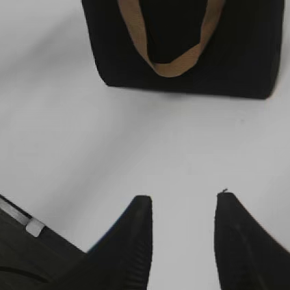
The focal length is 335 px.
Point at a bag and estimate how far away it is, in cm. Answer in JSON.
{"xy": [241, 48], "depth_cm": 40.4}
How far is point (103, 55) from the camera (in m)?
0.44
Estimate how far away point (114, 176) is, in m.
0.42
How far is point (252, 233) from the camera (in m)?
0.09
